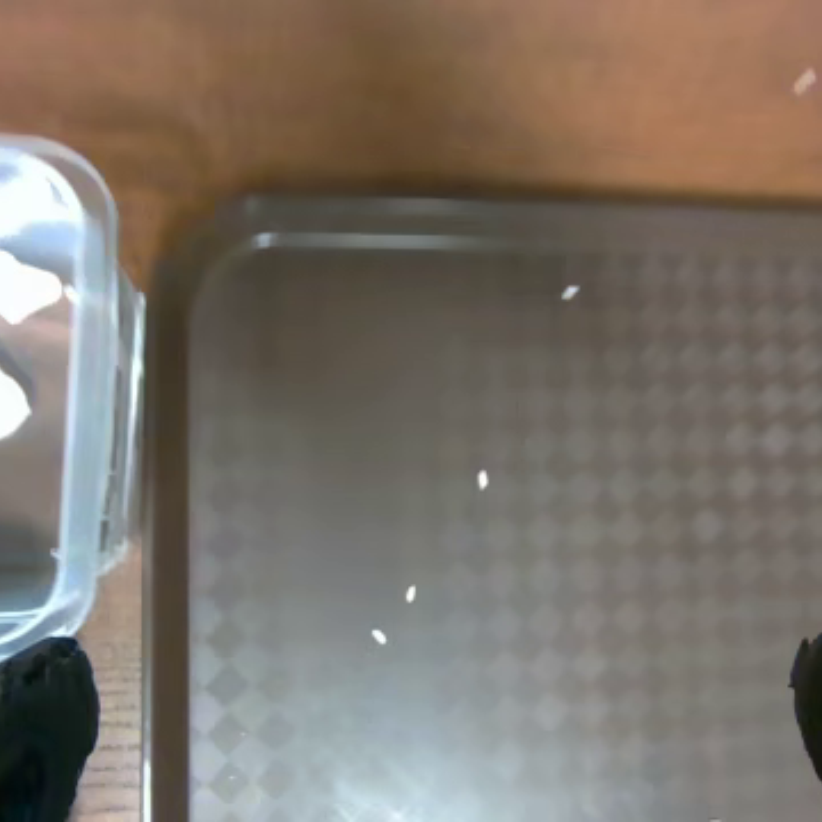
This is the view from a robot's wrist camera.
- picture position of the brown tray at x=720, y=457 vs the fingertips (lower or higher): Higher
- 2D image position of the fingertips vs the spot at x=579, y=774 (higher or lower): Higher
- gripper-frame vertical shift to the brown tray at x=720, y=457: Down: 85 mm
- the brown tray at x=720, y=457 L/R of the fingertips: Right
